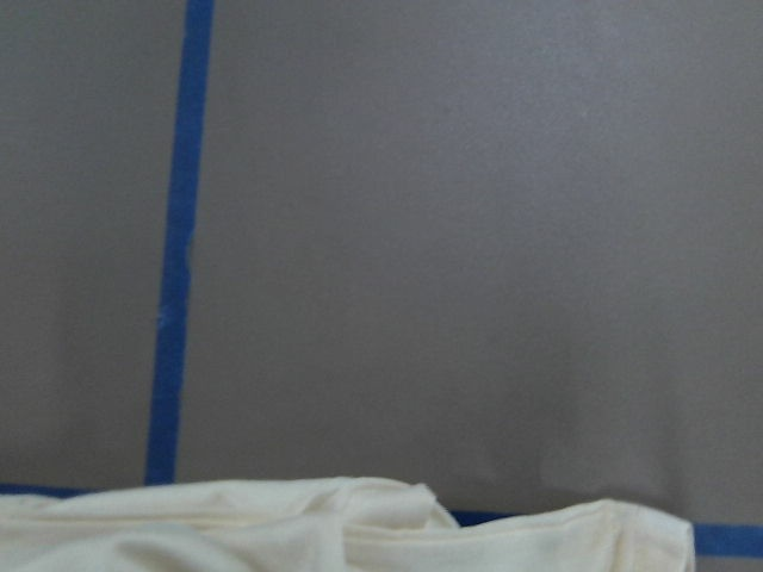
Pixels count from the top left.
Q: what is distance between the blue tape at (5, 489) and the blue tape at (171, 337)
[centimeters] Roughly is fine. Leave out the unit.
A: 7
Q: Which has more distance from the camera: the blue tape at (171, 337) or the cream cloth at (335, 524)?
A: blue tape
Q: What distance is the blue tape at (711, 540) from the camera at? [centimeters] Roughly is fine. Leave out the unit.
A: 17
